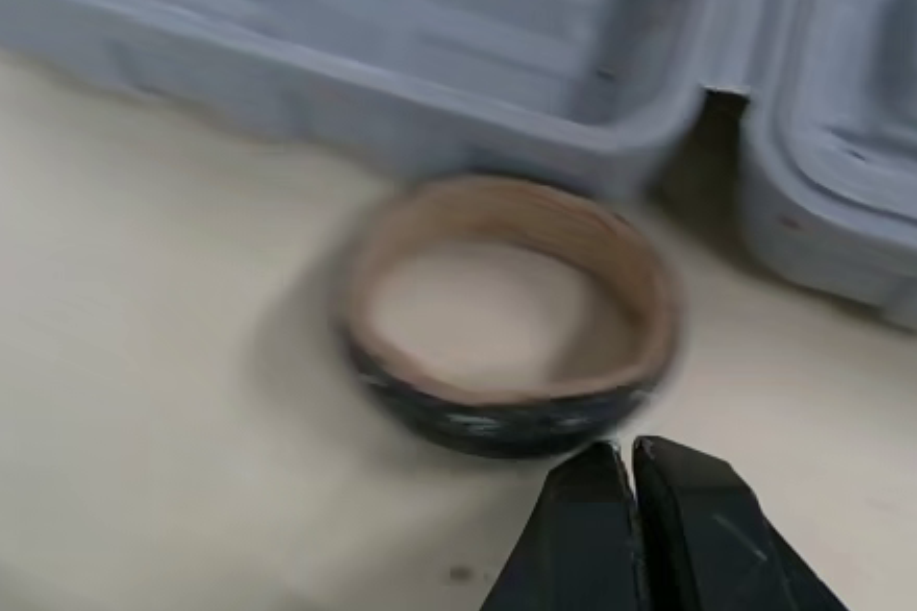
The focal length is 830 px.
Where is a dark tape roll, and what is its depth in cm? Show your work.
Position in the image: (557, 418)
Edges: (349, 293), (675, 347)
Size in pixels = sqrt((675 - 349)^2 + (347 - 293)^2) = 330 px
Real size ≈ 4.1 cm
Depth = focal length * real size / size in pixels = 830 * 4.1 / 330 = 10.3 cm
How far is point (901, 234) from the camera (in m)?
0.102
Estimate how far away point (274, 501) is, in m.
0.099
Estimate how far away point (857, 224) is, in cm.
10.2
